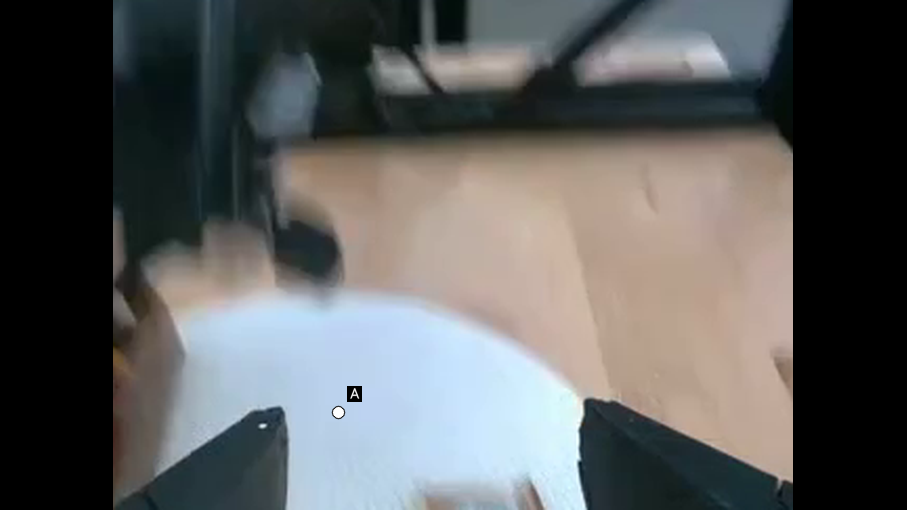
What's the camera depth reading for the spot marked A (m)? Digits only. 0.380
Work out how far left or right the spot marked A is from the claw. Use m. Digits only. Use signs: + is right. -0.025
